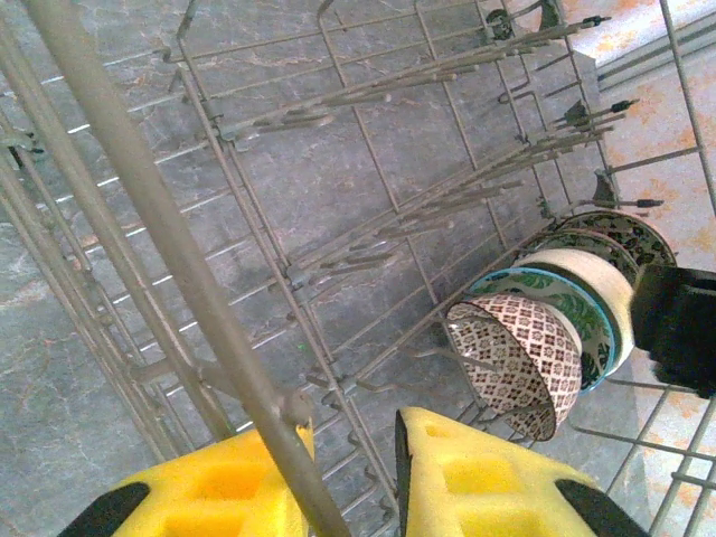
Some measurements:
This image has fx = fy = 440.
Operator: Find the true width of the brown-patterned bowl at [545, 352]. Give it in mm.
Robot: About 104mm
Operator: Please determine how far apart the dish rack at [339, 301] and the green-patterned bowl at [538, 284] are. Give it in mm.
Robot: About 154mm
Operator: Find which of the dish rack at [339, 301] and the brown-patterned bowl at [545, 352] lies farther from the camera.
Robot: The dish rack
